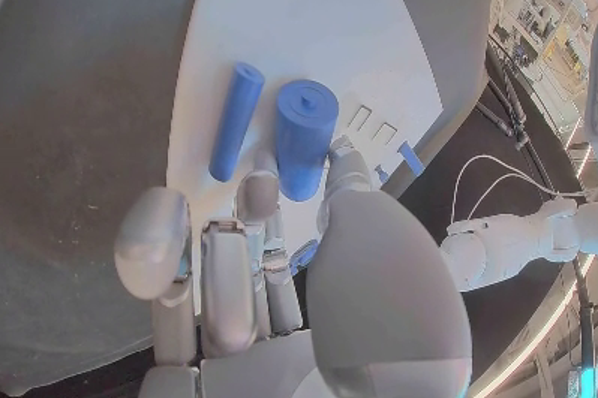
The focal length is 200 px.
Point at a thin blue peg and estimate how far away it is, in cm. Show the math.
Location: (236, 121)
Opposite edges: (220, 181), (251, 66)
Size in pixels = √((251 - 220)² + (181 - 66)²) = 119 px
Physical size ≈ 5.0 cm
Depth = focal length · physical size / size in pixels = 200 · 5.0 / 119 = 8.4 cm
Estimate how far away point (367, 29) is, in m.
0.104
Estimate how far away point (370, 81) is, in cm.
14.4
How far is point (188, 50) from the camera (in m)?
0.062
